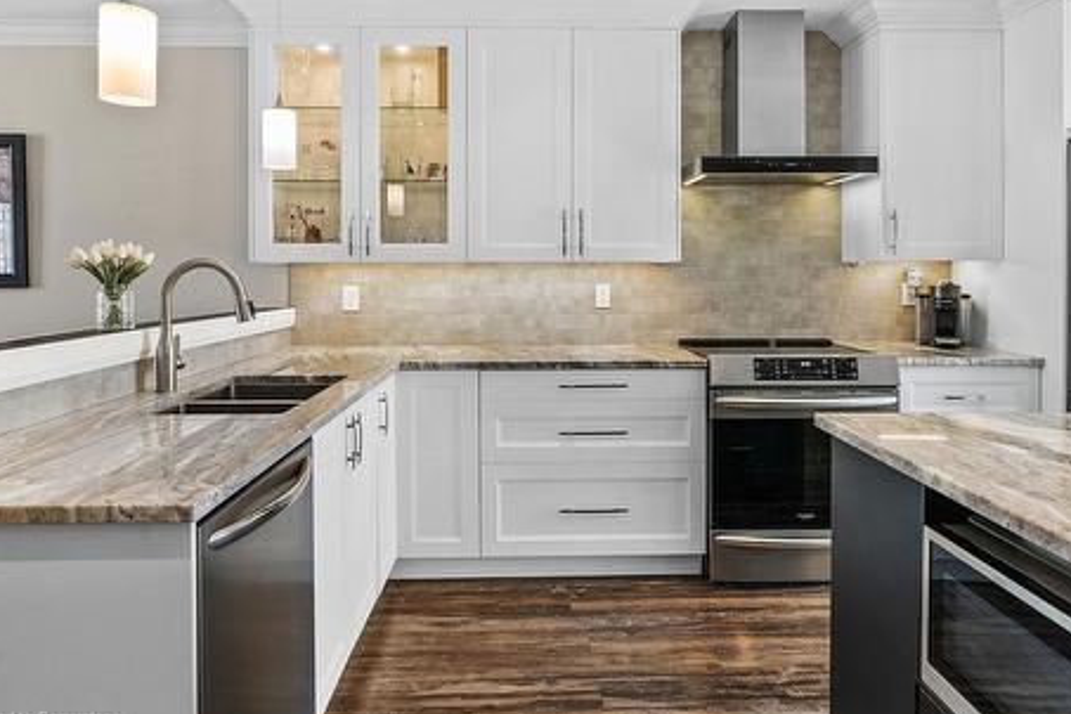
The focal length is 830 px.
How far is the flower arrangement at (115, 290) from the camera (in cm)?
272.7
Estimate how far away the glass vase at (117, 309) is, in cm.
273.8
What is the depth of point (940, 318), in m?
3.727
